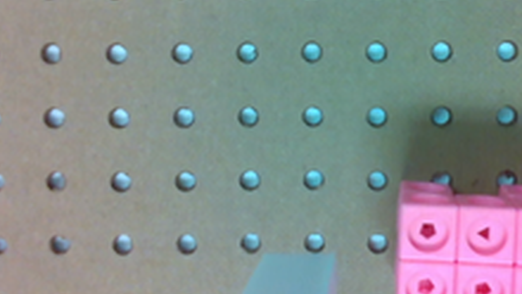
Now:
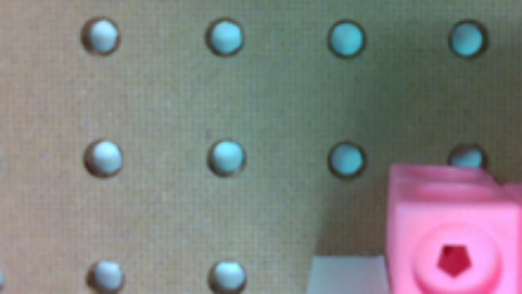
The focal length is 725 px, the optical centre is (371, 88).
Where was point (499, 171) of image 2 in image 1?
[458, 186]
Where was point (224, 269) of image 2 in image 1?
[312, 237]
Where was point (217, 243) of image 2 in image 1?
[309, 224]
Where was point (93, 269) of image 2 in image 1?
[245, 238]
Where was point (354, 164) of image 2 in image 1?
[381, 182]
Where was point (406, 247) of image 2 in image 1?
[407, 227]
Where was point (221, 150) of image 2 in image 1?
[310, 174]
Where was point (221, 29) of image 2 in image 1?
[310, 111]
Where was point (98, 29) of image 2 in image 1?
[246, 112]
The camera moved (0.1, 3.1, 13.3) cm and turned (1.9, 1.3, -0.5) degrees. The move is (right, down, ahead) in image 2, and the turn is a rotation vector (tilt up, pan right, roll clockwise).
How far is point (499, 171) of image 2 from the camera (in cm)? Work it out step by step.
In image 1: (458, 186)
Lens distortion: small
With the camera's turn undone = (458, 186) rotated by (-1.9, -1.3, 0.5) degrees = (441, 211)
Disparity in x = 441 - 499 = -58 px
Pixels from centre = 441 - 371 = 70 px
Depth = (focal length × move right - pixels from centre × move ahead) / disparity = (725 × 0.1 - 70 × 13.3) / (-58) = (72.5 - 931) / (-58) = -858.5 / (-58) = 14.8 cm
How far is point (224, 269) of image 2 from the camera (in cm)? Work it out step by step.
In image 1: (312, 237)
Lens distortion: small
With the camera's turn undone = (312, 237) rotated by (-1.9, -1.3, 0.5) degrees = (293, 262)
Disparity in x = 293 - 224 = 69 px
Pixels from centre = 293 - 371 = -78 px
Depth = (focal length × move right - pixels from centre × move ahead) / disparity = (725 × 0.1 - (-78) × 13.3) / 69 = (72.5 - (-1037.4)) / 69 = 1109.9 / 69 = 16.1 cm
